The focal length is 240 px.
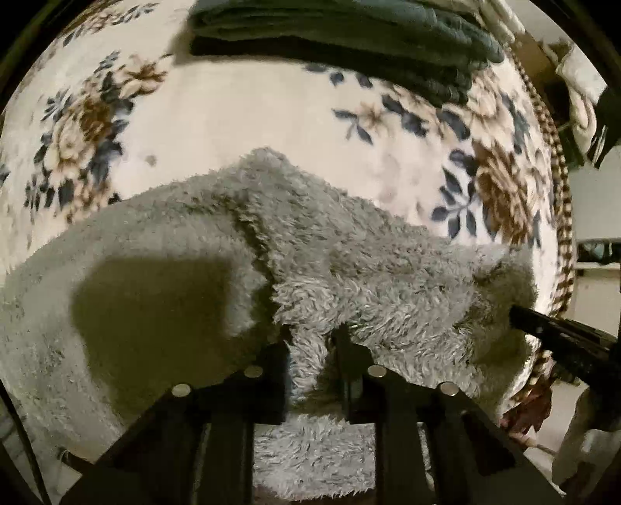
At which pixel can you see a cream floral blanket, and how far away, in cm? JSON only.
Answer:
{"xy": [252, 116], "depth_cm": 14.5}

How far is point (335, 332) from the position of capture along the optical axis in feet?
0.358

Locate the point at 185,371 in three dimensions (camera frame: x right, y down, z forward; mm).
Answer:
(-71, 62, 110)

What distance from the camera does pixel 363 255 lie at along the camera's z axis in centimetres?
13.2

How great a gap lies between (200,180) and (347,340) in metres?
0.112

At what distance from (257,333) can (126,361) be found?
0.090 meters

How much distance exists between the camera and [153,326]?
11.0 cm

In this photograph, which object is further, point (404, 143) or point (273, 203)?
point (404, 143)

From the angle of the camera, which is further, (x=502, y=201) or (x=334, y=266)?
(x=502, y=201)

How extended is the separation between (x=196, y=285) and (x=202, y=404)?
0.227 feet

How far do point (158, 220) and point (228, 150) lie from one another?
0.067 meters

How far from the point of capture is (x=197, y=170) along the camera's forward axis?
0.137m

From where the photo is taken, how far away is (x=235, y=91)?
5.59 inches

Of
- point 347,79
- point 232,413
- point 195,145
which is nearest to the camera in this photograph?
point 232,413

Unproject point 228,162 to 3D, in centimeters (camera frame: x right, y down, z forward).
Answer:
(-5.6, -6.7, 14.2)

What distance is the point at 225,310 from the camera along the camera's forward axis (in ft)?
0.389

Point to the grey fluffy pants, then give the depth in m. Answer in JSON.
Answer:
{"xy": [369, 272], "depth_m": 0.128}

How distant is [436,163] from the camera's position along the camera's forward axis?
179 millimetres

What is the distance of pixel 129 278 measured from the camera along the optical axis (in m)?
0.109
